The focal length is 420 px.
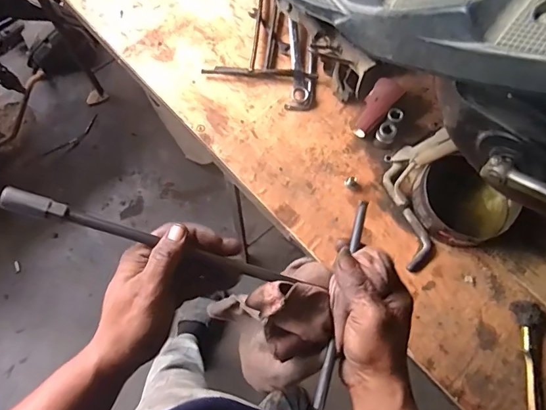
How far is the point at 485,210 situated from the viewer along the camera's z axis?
25.72 inches

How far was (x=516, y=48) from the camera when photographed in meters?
0.258

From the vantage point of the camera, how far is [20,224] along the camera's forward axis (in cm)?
136.2

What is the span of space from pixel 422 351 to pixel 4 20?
1.737 meters

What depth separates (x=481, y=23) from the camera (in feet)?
0.888

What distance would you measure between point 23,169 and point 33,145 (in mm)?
95

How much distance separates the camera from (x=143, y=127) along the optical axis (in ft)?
4.909

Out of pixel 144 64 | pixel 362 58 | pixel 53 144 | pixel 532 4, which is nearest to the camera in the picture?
pixel 532 4

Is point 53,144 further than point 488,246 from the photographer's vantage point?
Yes

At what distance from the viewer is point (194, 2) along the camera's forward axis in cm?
80.3

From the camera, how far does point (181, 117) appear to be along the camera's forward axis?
72.4 centimetres

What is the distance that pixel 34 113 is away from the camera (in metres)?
1.563

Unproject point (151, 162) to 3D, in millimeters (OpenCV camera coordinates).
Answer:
(-425, -148, 1457)

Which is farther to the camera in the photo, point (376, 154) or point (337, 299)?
point (376, 154)

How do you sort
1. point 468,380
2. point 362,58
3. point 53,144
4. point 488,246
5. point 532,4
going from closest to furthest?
point 532,4 < point 362,58 < point 468,380 < point 488,246 < point 53,144

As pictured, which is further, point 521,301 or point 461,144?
point 521,301

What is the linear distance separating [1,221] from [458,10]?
1.501 metres

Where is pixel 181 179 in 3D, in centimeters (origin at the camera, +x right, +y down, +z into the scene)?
(-31.7, -9.0, 143.8)

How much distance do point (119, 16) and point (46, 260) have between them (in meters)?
0.879

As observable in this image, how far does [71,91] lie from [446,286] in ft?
4.779

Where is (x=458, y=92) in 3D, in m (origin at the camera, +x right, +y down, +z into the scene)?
(0.169, -0.102, 0.380)

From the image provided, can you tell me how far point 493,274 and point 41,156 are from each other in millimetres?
1415

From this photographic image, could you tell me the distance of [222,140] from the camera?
27.77 inches
